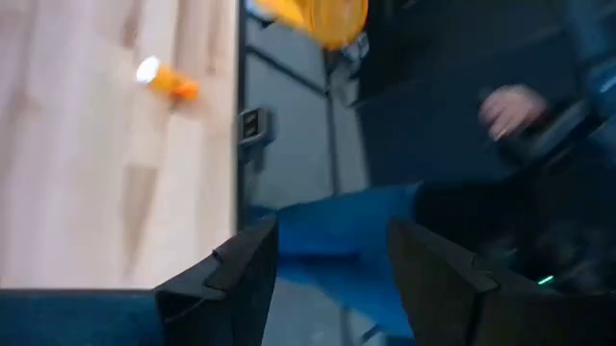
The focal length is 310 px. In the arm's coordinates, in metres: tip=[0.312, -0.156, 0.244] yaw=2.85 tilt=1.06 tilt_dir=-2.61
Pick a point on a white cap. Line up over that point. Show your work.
White cap: at (150, 65)
Spot straight below the gripper: (89, 264)
Gap right in the picture ≈ 0.010 m
Gap up in the picture ≈ 0.208 m
Picture right, in the arm's axes = (cos(yaw), sin(yaw)) = (cos(2.85), sin(2.85)) = (-0.958, 0.287)
Picture up, in the arm's axes = (-sin(yaw), cos(yaw)) = (-0.287, -0.958)
Move = gap right * picture right + gap up * picture up = 0.010 * (-0.958, 0.287) + 0.208 * (-0.287, -0.958) = (-0.069, -0.196) m
Goal = tip + move = (0.312, -0.156) + (-0.069, -0.196) = (0.243, -0.352) m
Distance to move = sqrt((-0.069)^2 + (-0.196)^2) = 0.208 m
Lined up already (within 0.02 m)? 0.208 >= 0.02, so no
